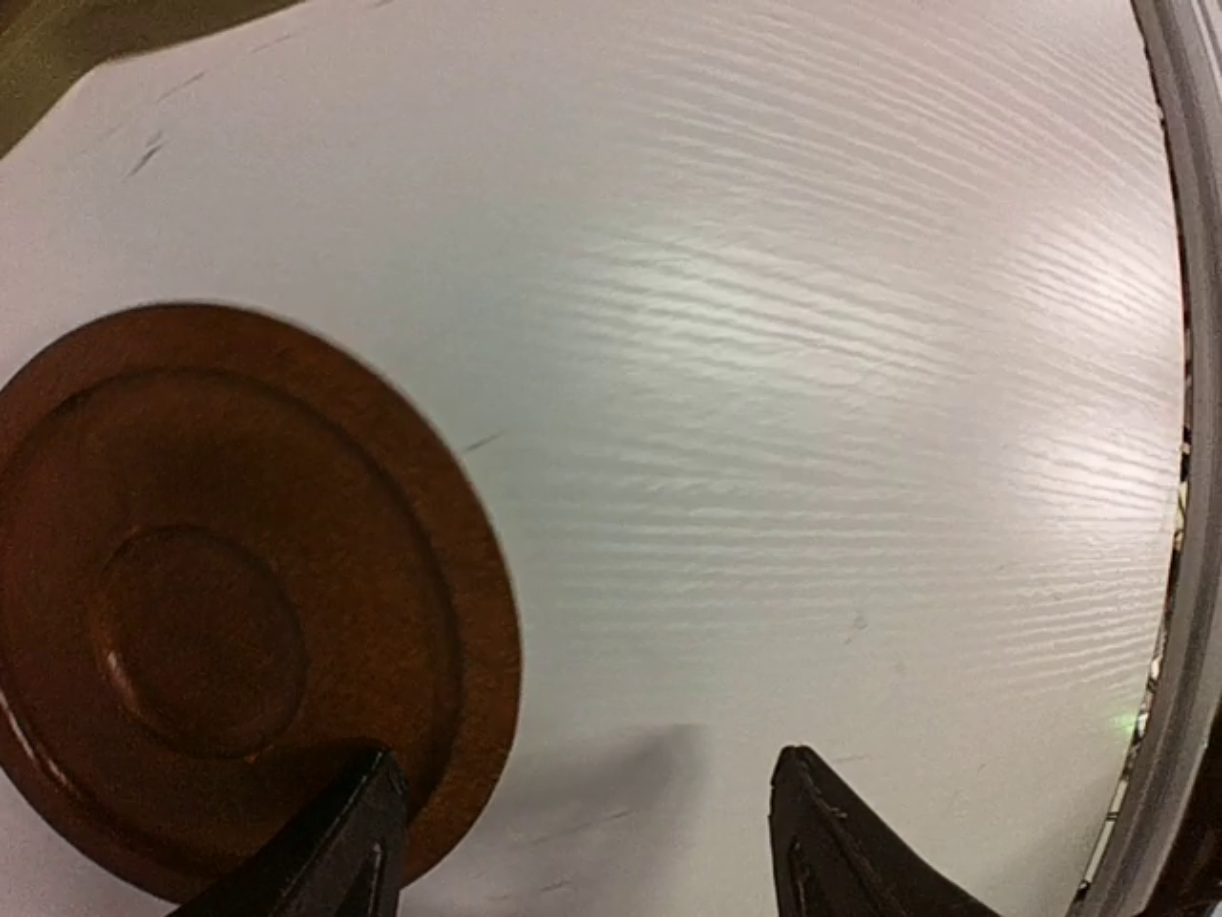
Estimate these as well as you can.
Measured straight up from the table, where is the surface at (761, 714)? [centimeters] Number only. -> 0.0
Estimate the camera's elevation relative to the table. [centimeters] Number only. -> 10.4
